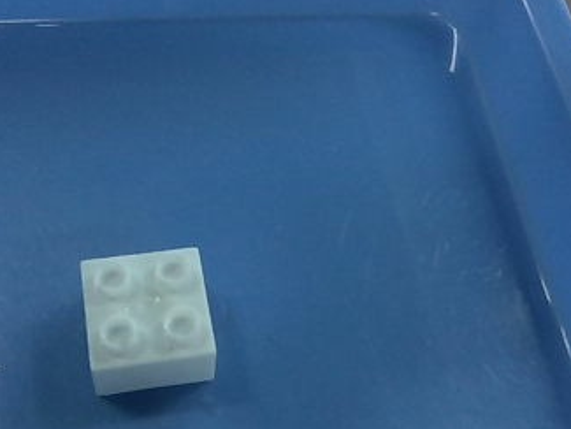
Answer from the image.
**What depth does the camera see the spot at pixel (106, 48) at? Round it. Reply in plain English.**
Estimated at 28 centimetres.

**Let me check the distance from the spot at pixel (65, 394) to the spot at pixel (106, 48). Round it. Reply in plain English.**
roughly 12 centimetres

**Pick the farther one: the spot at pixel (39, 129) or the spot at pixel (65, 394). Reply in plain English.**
The spot at pixel (39, 129) lies farther out.

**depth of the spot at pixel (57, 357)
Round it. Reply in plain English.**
Its depth is about 22 centimetres.

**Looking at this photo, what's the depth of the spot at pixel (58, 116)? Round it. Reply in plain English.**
Depth: 27 centimetres.

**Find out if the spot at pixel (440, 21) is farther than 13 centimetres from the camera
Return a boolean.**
True

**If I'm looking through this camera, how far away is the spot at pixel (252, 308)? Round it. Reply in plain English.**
Estimated at 24 centimetres.

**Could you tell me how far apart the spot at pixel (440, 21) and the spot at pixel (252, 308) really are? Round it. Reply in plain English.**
Approximately 14 centimetres.

